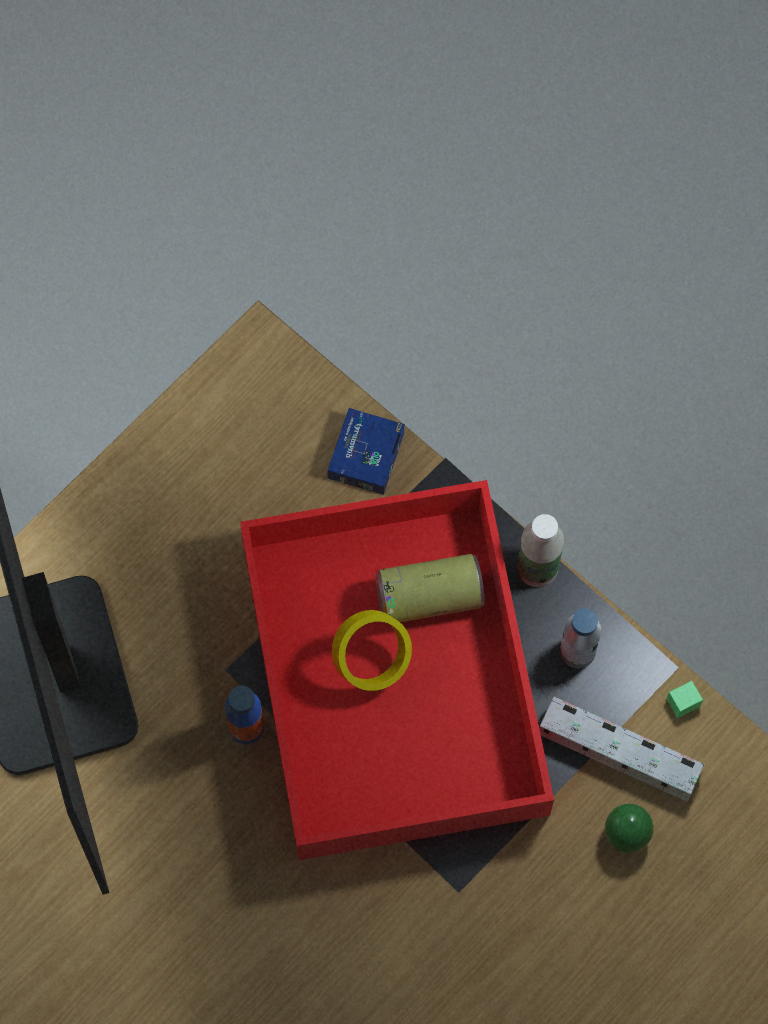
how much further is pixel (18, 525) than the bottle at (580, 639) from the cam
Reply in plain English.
1.04 meters farther.
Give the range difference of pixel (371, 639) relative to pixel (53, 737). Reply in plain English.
Around 0.56 meters, I think.
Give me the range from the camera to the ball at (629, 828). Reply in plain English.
Looks like 3.13 meters.
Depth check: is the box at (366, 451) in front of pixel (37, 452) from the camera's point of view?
Yes
